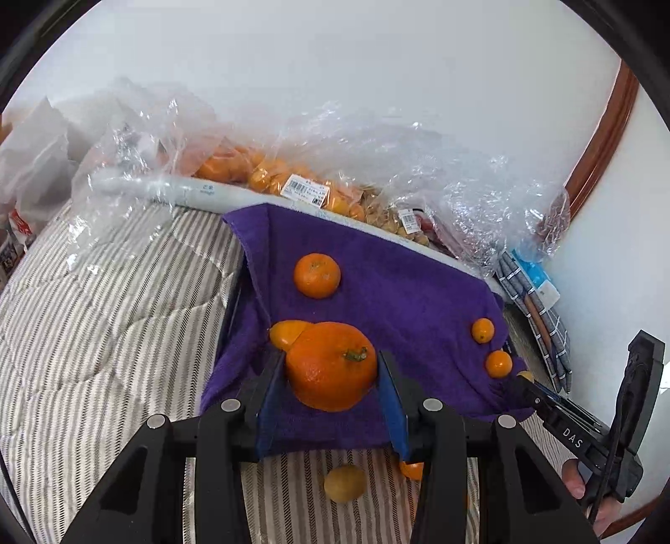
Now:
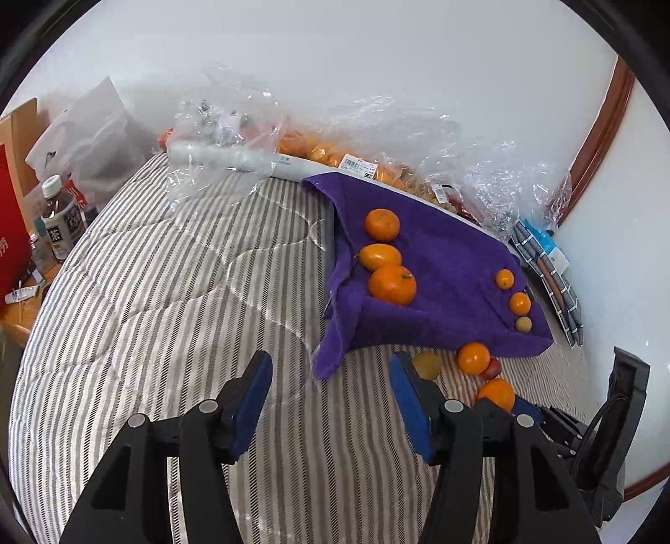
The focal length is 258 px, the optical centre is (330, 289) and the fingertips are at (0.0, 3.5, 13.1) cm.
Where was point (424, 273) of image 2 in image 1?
[376, 332]
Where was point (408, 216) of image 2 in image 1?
[361, 255]
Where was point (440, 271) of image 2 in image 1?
[398, 327]
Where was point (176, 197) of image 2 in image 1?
[73, 251]
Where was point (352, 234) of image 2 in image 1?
[273, 291]
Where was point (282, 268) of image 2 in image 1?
[175, 345]
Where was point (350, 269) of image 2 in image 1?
[248, 357]
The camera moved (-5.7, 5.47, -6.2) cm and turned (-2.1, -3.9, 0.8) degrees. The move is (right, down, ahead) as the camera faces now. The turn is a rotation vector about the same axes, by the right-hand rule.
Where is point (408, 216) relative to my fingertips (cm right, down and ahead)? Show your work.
Match in image 1: (361, 255)
Lens distortion: too large to triangulate
Depth ≈ 33.4 cm
Right of the camera ≈ 10.7 cm
Down from the camera ≈ -10.1 cm
Offset = (right, down, depth) - fingertips = (10.7, -10.1, 33.4) - (0.0, 3.5, 13.1) = (10.7, -13.6, 20.3) cm
Would the fingertips close on that exact spot? no
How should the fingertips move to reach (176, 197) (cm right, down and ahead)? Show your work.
Match in image 1: (73, 251)
Lens distortion: too large to triangulate
Depth ≈ 20.4 cm
Right of the camera ≈ -14.8 cm
Down from the camera ≈ -8.9 cm
Offset = (right, down, depth) - fingertips = (-14.8, -8.9, 20.4) - (0.0, 3.5, 13.1) = (-14.8, -12.4, 7.3) cm
Would the fingertips close on that exact spot? no
